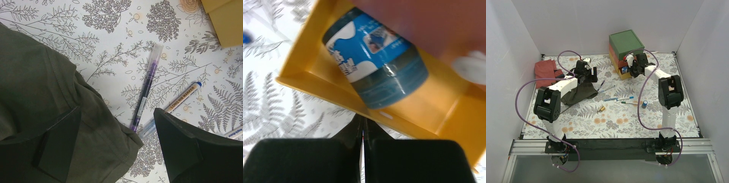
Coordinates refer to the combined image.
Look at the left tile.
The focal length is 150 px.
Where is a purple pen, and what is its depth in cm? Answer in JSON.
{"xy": [146, 89], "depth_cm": 22.6}
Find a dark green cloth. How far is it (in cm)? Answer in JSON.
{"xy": [45, 114], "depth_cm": 17.9}
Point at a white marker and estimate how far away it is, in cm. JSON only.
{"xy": [184, 95], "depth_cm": 24.0}
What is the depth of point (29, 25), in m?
0.190
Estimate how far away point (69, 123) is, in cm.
11.8
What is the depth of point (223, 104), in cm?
27.1
